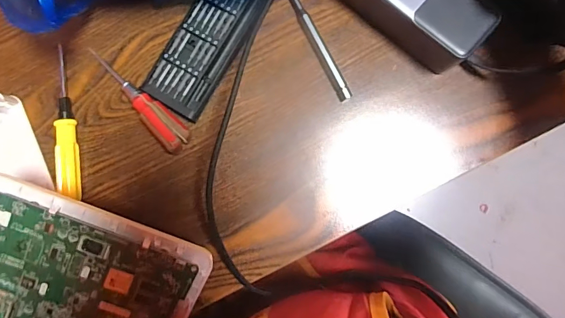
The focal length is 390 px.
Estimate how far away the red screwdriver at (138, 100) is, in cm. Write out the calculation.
Edge pixels: (90, 51), (183, 146)
Actual size across the line of sight ≈ 12.6 cm
Size in the image = √((183 − 90)² + (146 − 51)²) = 133 px
Distance = focal length × actual size ÷ size in the image = 390 × 12.6 ÷ 133 = 36.9 cm
